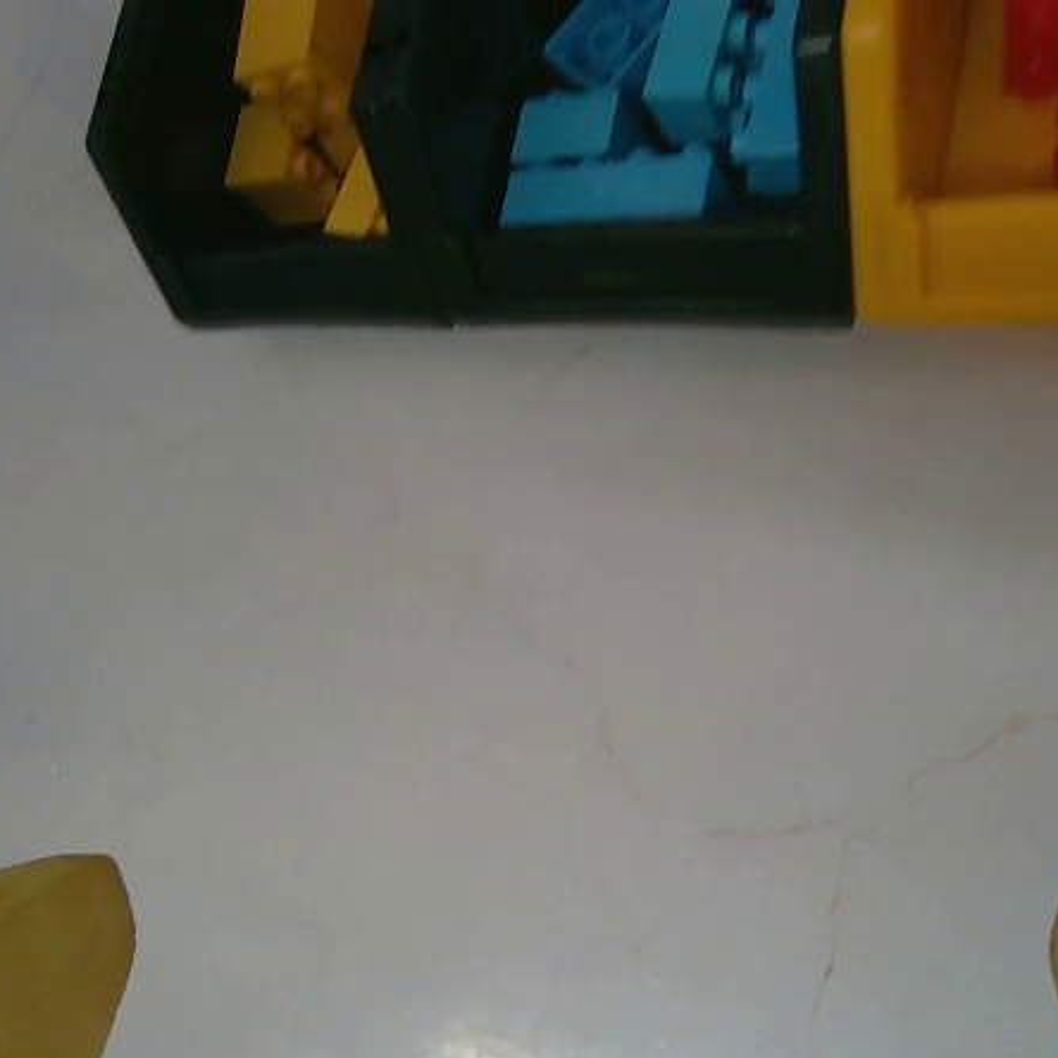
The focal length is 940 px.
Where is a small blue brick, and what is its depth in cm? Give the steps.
Position in the image: (639, 189)
Edge pixels: (509, 193), (726, 182)
Span in pixels = sqrt((726 - 509)**2 + (193 - 182)**2) = 217 px
Real span ~ 6.4 cm
Distance from the camera = focal length * real span / span in pixels = 940 * 6.4 / 217 = 27.7 cm
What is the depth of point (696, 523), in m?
0.267
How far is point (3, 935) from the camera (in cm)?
7.6
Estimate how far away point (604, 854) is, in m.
0.261
